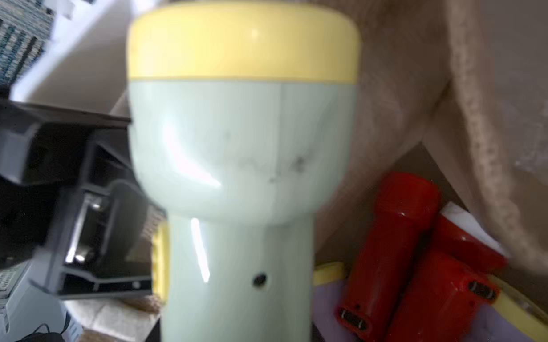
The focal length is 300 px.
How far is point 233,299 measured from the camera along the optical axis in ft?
0.205

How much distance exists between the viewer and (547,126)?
258mm

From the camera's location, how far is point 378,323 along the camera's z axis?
224mm

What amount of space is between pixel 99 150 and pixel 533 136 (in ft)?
1.003

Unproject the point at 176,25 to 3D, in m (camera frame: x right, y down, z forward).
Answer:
(-0.017, -0.023, 0.049)

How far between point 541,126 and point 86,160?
314 mm

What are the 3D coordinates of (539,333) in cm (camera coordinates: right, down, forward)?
(14.4, 8.4, 18.9)

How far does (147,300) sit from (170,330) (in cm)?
6.0

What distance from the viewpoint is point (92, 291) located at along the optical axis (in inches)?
4.09

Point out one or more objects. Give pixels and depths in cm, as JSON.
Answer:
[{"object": "yellow collar", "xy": [243, 45], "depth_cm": 5.0}]

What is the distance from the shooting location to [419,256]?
230mm

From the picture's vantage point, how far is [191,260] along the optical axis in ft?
0.202

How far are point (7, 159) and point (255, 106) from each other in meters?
0.082

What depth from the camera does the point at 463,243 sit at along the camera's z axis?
0.211 metres

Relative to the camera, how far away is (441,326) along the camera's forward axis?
198 mm

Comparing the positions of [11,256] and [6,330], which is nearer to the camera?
[11,256]

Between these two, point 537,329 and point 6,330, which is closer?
point 537,329

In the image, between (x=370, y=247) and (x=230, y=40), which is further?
(x=370, y=247)
